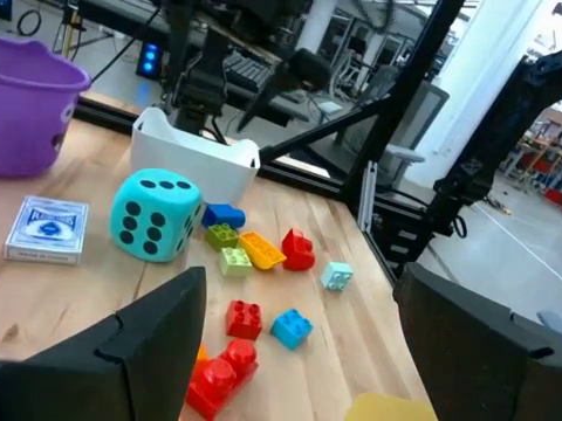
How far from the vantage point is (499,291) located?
2969mm

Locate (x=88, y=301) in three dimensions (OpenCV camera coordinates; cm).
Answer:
(-18.0, 8.5, 34.5)

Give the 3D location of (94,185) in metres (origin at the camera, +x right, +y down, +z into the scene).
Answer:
(-0.259, -0.035, 0.516)

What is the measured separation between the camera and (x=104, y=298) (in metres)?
0.355

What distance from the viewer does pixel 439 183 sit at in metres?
0.896

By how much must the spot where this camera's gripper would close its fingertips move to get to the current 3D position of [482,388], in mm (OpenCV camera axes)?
(31, 13, -39)

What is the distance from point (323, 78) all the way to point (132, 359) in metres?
0.346

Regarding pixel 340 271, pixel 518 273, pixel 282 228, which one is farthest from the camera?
pixel 518 273

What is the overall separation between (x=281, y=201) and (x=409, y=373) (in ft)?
1.257

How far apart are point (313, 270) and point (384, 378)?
179mm

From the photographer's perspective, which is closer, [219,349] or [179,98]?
[219,349]

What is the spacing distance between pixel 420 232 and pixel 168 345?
0.896 m

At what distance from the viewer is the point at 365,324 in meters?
0.485

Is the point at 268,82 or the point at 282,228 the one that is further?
the point at 282,228

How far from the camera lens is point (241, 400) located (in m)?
0.321

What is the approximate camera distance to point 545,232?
4723mm

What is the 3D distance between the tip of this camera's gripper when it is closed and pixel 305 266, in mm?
425

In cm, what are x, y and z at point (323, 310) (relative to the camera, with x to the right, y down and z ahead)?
(5.3, 12.6, 47.7)

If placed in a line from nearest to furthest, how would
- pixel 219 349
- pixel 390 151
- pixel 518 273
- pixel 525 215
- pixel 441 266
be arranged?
pixel 219 349 < pixel 390 151 < pixel 441 266 < pixel 518 273 < pixel 525 215

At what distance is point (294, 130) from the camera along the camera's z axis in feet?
4.024

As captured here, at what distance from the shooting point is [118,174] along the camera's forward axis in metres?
0.567

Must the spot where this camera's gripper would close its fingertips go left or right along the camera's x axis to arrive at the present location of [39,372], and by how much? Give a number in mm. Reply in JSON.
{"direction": "left", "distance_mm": 32}

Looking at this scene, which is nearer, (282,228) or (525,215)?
(282,228)

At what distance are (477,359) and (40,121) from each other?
0.487m

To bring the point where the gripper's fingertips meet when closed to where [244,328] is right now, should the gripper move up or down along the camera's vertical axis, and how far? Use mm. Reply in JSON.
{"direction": "down", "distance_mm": 97}

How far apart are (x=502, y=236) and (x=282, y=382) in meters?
4.472

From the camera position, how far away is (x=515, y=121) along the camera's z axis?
750 millimetres
